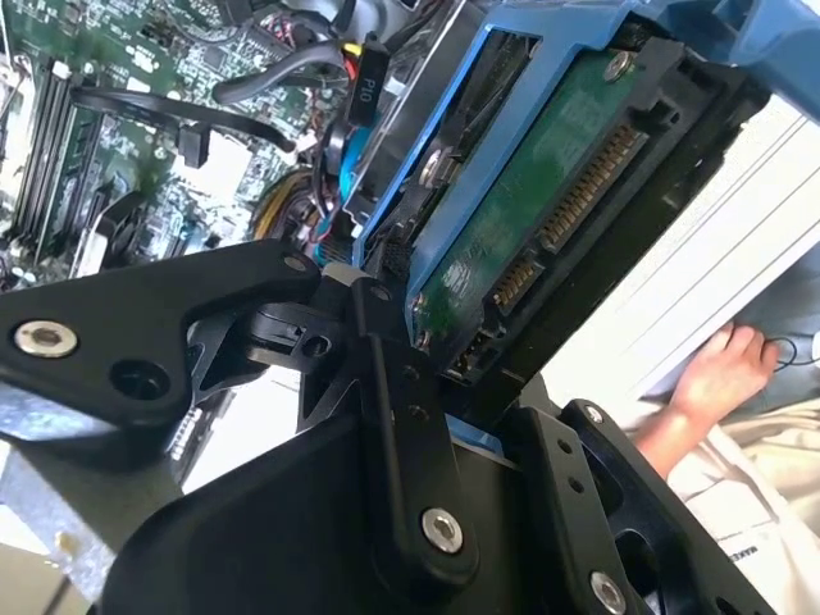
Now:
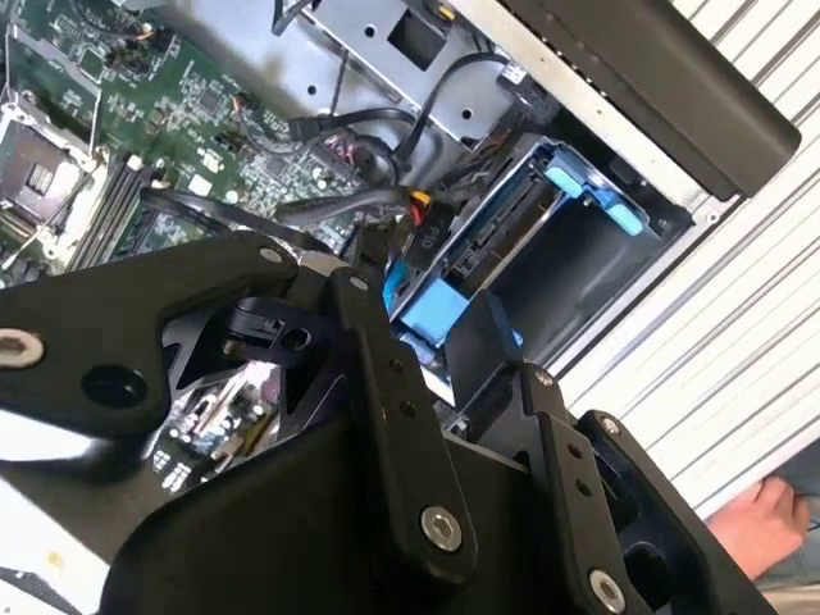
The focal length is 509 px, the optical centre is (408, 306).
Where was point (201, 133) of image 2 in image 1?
[126, 29]
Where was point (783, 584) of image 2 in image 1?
[746, 417]
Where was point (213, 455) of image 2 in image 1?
hidden
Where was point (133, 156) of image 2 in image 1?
[58, 63]
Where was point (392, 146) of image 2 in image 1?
[331, 18]
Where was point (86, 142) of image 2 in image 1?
[3, 53]
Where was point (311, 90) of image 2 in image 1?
out of view
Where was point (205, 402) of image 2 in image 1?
hidden
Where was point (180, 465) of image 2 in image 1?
hidden
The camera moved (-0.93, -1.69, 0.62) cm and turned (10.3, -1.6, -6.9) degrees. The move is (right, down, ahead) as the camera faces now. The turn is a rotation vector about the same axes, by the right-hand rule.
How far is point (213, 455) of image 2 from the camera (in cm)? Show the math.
Match in image 1: hidden, so can't triangulate
Estimated depth ≈ 42.9 cm
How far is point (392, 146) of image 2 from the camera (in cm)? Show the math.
Match in image 1: (331, 18)
Lens distortion: small
Corrected for the turn = (331, 18) rotated by (-10.3, 1.6, 6.9) degrees = (378, 124)
Parallax in y = 124 − 146 = -22 px
Pixels from centre = 124 − 306 = -182 px
Depth = (focal length × move down − pixels from centre × move ahead) ÷ parallax = (509 × (-1.69) − (-182) × 0.62) ÷ (-22) = (-860.21 − (-112.84)) ÷ (-22) = -747.37 ÷ (-22) = 34.0 cm
